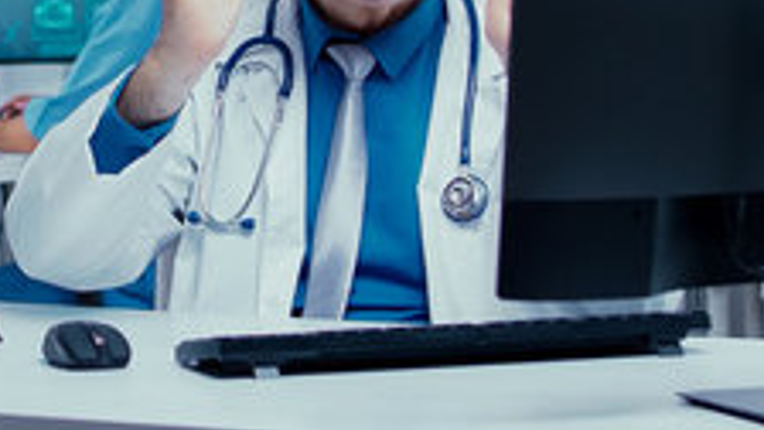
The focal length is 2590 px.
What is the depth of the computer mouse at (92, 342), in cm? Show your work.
Edge pixels: (41, 345), (131, 346)
Actual size: about 7.6 cm
Apparent size = sqrt((131 - 41)^2 + (346 - 345)^2) = 90 px
Distance = focal length * actual size / apparent size = 2590 * 7.6 / 90 = 218.7 cm
